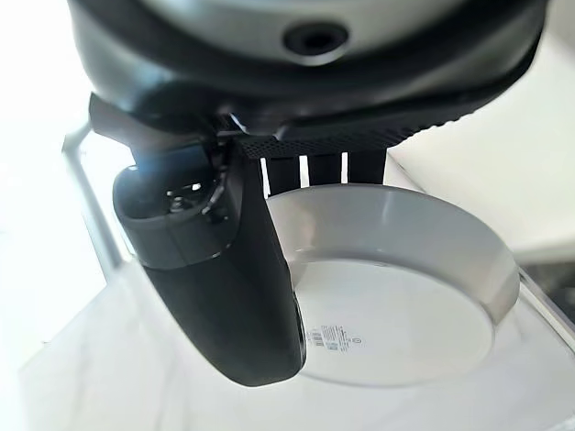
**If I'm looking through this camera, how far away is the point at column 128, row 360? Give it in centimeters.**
85.7 cm.

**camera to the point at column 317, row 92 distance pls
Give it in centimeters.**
4.9 cm.

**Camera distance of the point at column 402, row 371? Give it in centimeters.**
16.4 cm.

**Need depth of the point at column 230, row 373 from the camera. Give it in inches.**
3.1 in.

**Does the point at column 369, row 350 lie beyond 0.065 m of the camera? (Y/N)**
Y.

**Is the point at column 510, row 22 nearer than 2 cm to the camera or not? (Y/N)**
N.

